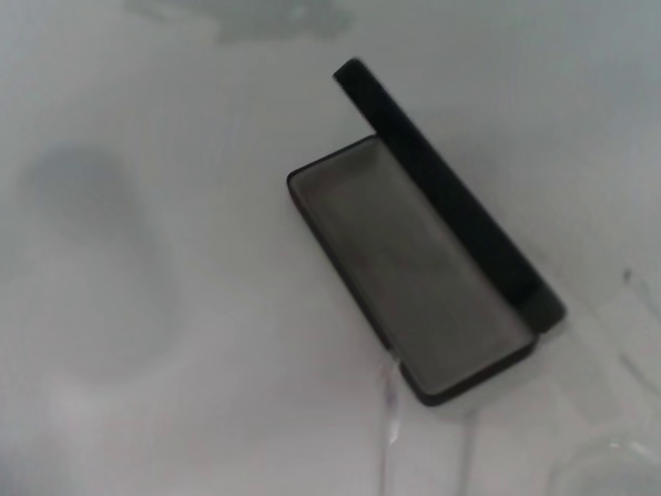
- Please tell me the depth of the point at (385, 296) as seen from the camera. Reply in plain English.
- Estimated at 13.7 inches.
- Report the depth value at the point at (487, 194). Reply in plain English.
- Approximately 15.2 inches.
- Which is the closer of the two, the case at (426, 267) or the point at (334, 20)? Reply in plain English.
- Looks like the case at (426, 267).
- Which of the two, the point at (641, 391) or the point at (588, 27), is further from the camera? Reply in plain English.
- That would be the point at (588, 27).
- Estimate how far from the lens the point at (275, 269) is. Reply in plain English.
- I'd estimate 14.8 inches.
- What's the depth of the point at (347, 375) in this frame? Reply in plain English.
- Somewhere near 13.3 inches.
- Measure the straight-line distance from the case at (426, 267) to the point at (275, 269). Reply in plain English.
- I get 3.3 inches.
